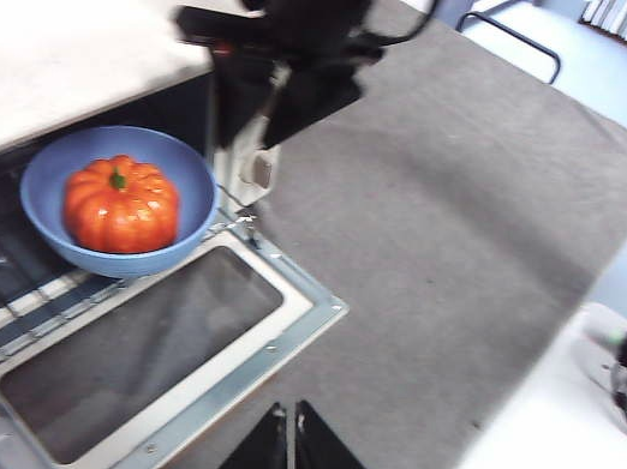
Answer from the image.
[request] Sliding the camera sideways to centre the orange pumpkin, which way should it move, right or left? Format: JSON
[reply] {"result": "left"}
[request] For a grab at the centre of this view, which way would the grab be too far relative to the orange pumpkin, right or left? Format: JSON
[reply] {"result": "right"}
